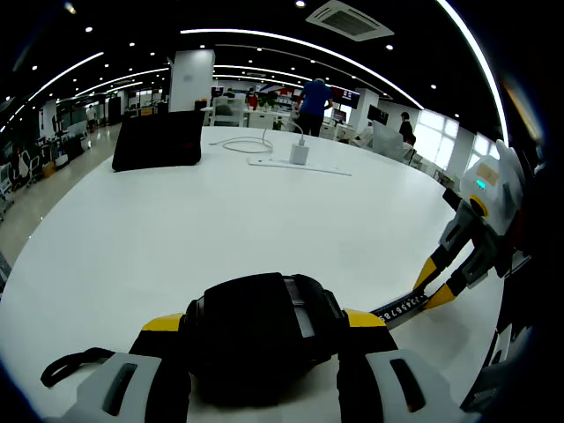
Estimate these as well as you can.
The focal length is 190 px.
The black tape measure at (x=262, y=338) or point (x=254, y=97): which one is farther away from the camera?

Point (x=254, y=97)

Tell me the depth offset from point (x=293, y=301) to point (x=226, y=213). Use centimetres. Round it.

18 centimetres

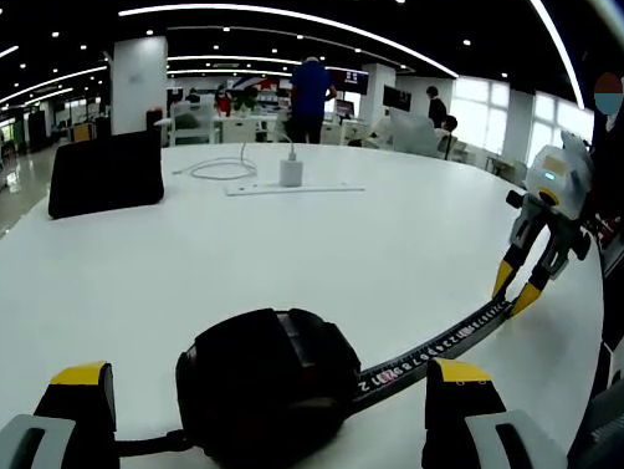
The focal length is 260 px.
The case at (x=266, y=388) or point (x=213, y=168): which one is farther away from the camera?

Point (x=213, y=168)

Tell me the depth offset from point (x=143, y=350) to point (x=133, y=305). Use centimetres. Round it.

4 centimetres

